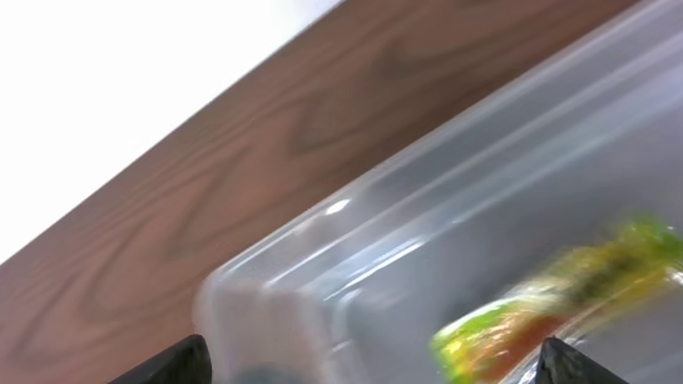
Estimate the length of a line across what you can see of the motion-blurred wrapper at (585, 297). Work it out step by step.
Real size ≈ 14.4 cm
Edge pixels: (449, 379), (682, 240)
Apparent size = sqrt((682 - 449)^2 + (379 - 240)^2) = 271 px
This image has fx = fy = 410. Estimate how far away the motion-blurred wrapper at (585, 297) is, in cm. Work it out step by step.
Depth = focal length * real size / apparent size = 410 * 14.4 / 271 = 21.8 cm
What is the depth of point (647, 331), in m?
0.205
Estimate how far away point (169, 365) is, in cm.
8.0
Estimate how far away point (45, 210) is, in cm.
38.3
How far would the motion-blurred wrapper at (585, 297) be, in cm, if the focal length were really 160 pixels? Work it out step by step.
Depth = focal length * real size / apparent size = 160 * 14.4 / 271 = 8.5 cm
